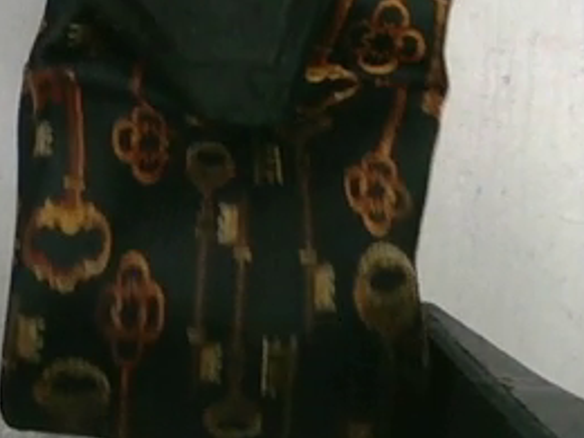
Q1. Looking at this photo, what's the depth of the point at (232,306) in millimeters?
A1. 129

Q2. am i right that the point at (490,12) is further from camera than the point at (88,189)
A2. yes

Q3. From where this photo was taken, how far away is the point at (295,86) in millimeters?
A3. 125

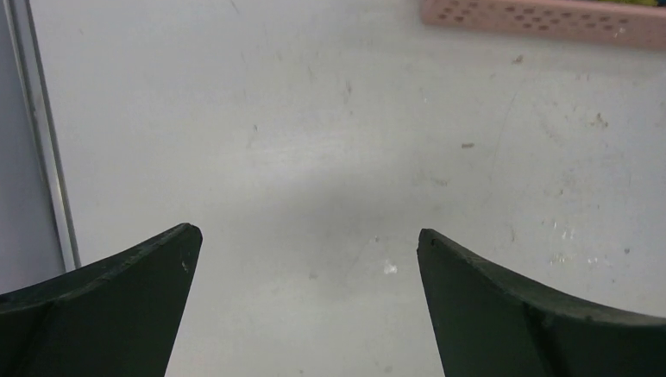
Q4. Looking at this photo, what's the depth of the point at (2,290) in millimeters?
A4. 321

Q5. am i right that the point at (58,307) is further from camera than the point at (636,218)
A5. no

Q6. From where this photo was taken, how far away is the point at (506,45) in millimeters?
A6. 353

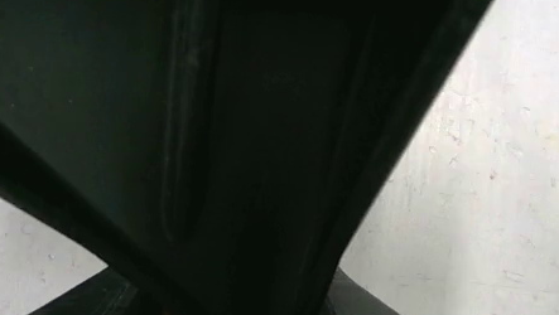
Q7. Looking at this photo, what's the depth of the point at (366,260) in millimeters?
A7. 155

Q8. am i right that the point at (307,57) is further from camera than the point at (352,267)
A8. no

Q9. From where this photo was taken, how far away is the point at (533,103) in millimeters?
A9. 178

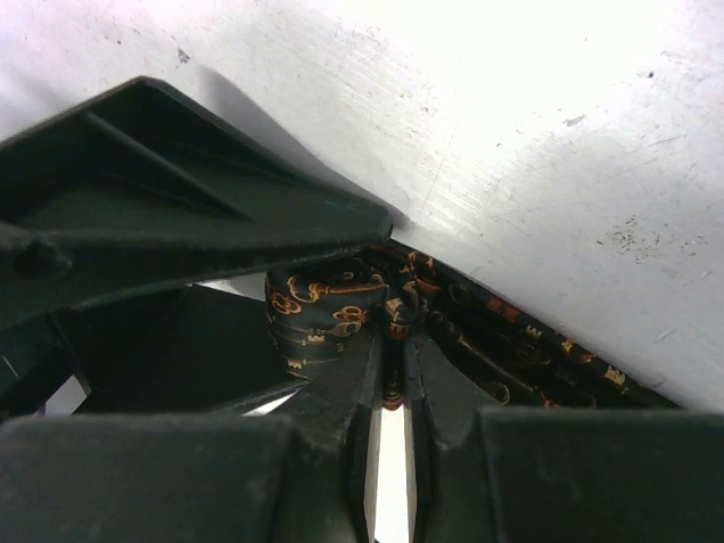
Q10. Looking at this photo, what's the depth of the point at (376,200) in millimeters?
A10. 143

Q11. am i right that the point at (15,75) is further from camera than the point at (3,311)
A11. yes

Q12. From where this photo was taken, how far away is the point at (51,256) in millimeters?
A12. 103

